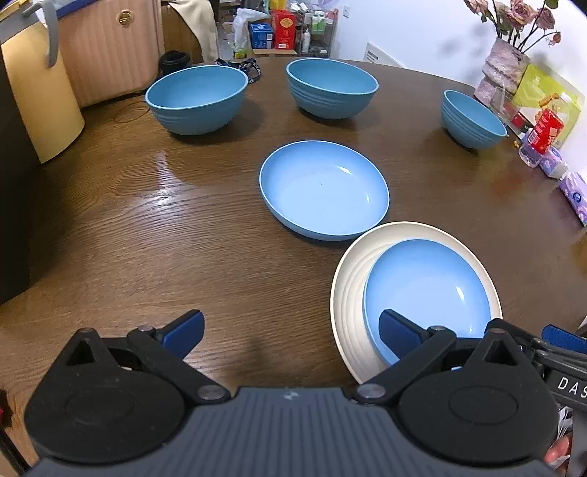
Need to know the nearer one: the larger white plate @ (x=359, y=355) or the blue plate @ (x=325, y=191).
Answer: the larger white plate
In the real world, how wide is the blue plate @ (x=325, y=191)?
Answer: 0.147 meters
